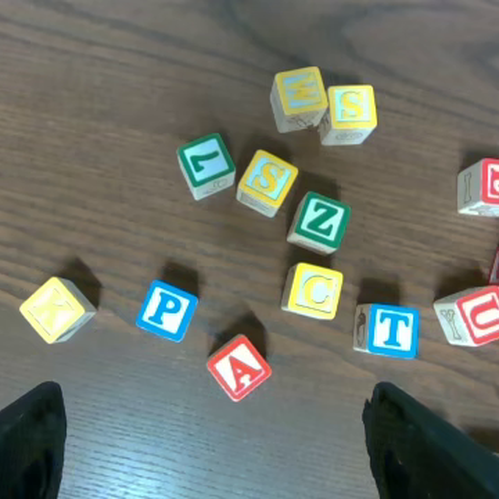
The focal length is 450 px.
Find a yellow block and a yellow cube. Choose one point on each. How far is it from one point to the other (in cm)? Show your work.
Yellow block: at (298, 83), depth ~ 29.9 cm
Yellow cube: at (270, 173), depth ~ 29.0 cm
Gap in the image plane ~ 6.5 cm
Depth gap = 29.9 - 29.0 = 0.9 cm
Total distance = sqrt(gap in the image plane**2 + depth gap**2) = sqrt(6.5**2 + 0.9**2) = 6.6 cm
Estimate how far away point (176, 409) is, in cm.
29.7
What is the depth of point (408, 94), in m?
0.331
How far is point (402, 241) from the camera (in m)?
0.314
